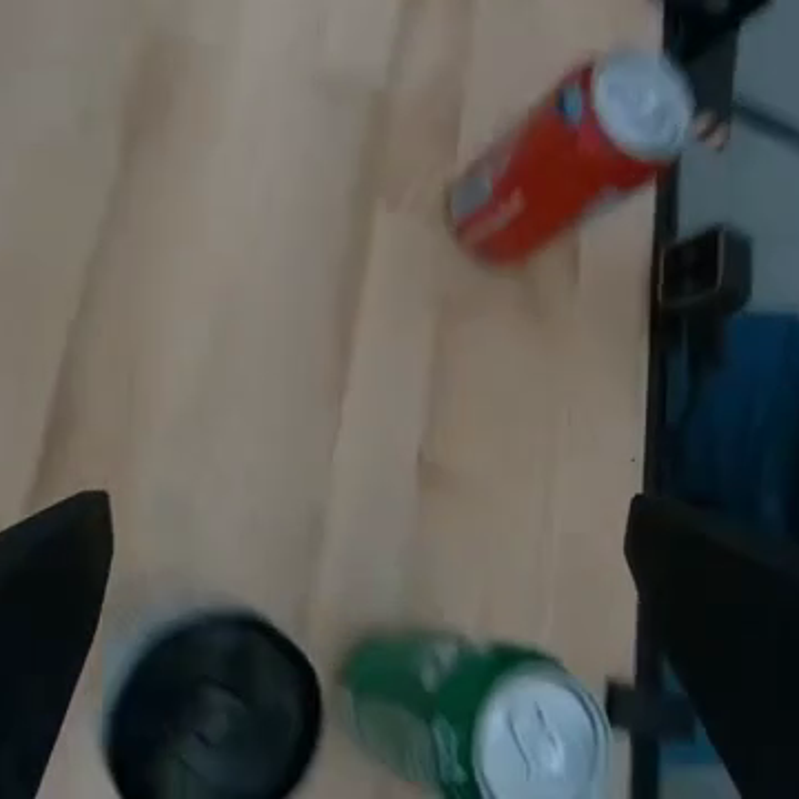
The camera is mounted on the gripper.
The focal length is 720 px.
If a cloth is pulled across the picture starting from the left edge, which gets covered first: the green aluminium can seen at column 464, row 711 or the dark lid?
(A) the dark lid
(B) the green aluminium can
A
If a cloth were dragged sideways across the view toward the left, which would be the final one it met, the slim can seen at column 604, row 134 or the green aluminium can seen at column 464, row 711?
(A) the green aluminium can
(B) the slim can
A
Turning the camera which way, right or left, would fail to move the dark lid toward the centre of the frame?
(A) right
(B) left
A
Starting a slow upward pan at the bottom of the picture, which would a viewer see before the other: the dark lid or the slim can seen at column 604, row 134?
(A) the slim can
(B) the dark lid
B
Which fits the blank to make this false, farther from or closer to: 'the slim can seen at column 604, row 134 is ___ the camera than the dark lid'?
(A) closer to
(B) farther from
A
